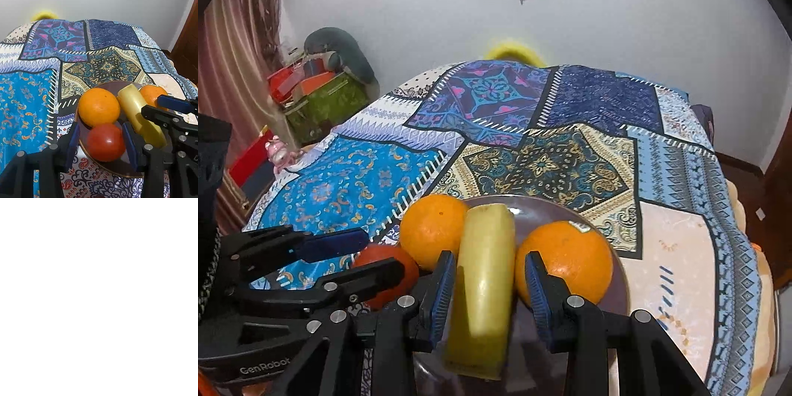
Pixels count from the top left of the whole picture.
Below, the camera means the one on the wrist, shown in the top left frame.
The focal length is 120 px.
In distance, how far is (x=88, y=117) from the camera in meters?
0.152

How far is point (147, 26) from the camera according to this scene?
1284mm

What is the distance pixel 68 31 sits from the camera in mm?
352

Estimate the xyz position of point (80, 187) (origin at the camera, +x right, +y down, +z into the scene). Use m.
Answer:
(-0.025, 0.118, 0.119)

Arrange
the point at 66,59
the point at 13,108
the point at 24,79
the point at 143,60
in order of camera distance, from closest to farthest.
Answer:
the point at 13,108, the point at 24,79, the point at 66,59, the point at 143,60

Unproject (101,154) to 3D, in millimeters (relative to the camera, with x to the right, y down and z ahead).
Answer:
(2, 55, 107)

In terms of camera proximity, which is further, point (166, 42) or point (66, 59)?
point (166, 42)

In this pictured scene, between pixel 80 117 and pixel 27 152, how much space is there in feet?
0.330

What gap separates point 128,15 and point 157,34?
2.229 ft

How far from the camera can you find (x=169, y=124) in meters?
0.095

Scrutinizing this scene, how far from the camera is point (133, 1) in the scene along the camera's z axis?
92.2 cm

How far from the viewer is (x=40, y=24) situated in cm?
31.4

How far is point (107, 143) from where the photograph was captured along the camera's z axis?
0.343 feet

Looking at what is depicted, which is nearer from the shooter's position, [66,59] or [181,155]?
[181,155]

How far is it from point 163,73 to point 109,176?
0.333 meters

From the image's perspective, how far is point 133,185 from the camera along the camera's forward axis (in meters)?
0.130

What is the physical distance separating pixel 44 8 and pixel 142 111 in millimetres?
1180

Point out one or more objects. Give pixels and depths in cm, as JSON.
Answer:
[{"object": "patchwork-patterned tablecloth", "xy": [8, 105], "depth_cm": 15.3}]
